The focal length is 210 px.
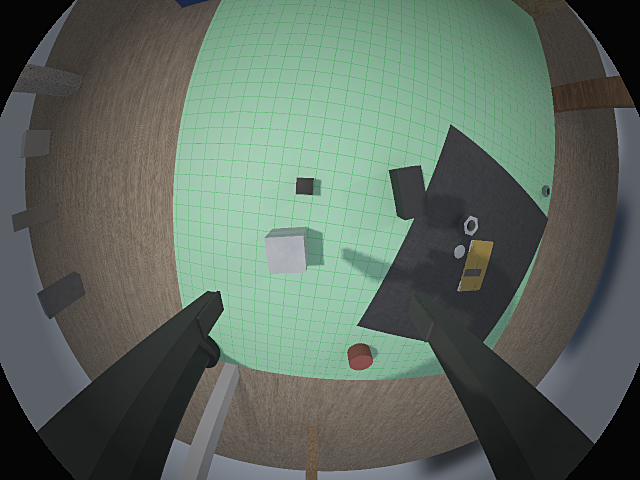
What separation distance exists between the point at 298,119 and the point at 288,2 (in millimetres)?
204

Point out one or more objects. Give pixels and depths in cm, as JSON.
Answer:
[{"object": "cap", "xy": [359, 356], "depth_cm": 28.3}, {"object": "block", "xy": [287, 250], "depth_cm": 22.0}, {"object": "nut", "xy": [471, 225], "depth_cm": 25.0}, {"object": "coin", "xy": [459, 251], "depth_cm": 26.4}, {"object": "cube", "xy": [304, 186], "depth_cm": 22.4}, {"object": "card", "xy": [475, 265], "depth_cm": 27.2}]

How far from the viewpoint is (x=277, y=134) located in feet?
0.735

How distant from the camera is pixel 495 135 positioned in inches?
8.49

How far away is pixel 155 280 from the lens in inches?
41.04

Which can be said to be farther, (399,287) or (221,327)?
(221,327)

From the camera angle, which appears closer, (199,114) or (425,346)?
(199,114)

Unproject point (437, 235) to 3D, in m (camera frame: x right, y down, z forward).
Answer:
(0.159, -0.006, 0.259)

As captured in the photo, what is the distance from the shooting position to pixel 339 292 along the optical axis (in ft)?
0.923

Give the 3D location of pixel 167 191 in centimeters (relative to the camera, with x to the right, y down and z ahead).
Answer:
(-79.5, -25.3, 89.5)

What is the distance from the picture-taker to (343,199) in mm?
247

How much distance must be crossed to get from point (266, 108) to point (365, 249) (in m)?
0.213

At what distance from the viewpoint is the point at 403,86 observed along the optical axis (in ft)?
0.671

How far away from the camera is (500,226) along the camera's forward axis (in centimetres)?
25.5

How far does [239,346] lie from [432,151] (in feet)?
1.355

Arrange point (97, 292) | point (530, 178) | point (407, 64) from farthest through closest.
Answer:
1. point (97, 292)
2. point (530, 178)
3. point (407, 64)

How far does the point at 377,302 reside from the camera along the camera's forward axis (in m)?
0.287

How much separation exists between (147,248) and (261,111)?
4.092ft
